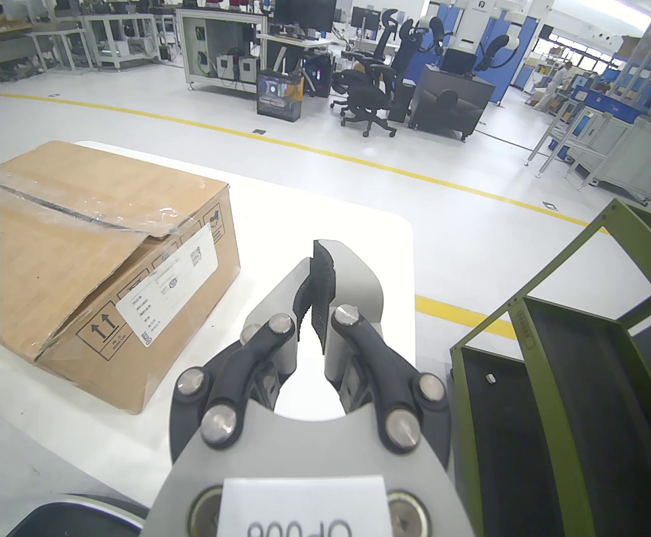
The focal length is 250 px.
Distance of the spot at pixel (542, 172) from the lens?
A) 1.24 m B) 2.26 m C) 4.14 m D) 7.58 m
B)
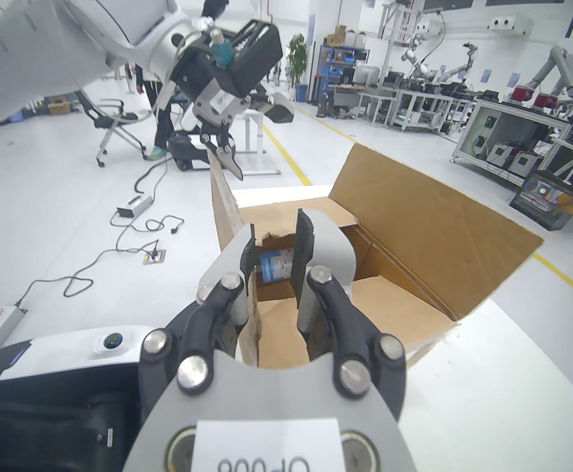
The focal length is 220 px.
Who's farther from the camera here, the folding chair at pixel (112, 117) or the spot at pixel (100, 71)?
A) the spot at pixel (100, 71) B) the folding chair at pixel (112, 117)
B)
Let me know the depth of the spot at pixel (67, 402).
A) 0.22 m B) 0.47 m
B)
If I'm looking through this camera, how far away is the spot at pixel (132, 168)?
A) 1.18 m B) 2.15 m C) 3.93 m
B)
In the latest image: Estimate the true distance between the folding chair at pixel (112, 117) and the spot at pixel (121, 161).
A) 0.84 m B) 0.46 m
B)
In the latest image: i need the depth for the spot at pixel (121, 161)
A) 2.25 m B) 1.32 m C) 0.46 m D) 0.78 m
A)
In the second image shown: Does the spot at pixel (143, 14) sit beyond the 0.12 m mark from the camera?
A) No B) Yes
B)
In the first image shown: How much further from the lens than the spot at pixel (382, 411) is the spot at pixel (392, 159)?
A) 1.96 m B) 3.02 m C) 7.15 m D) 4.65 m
A)
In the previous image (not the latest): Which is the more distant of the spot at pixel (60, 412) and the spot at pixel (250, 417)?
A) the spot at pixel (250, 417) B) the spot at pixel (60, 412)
B)
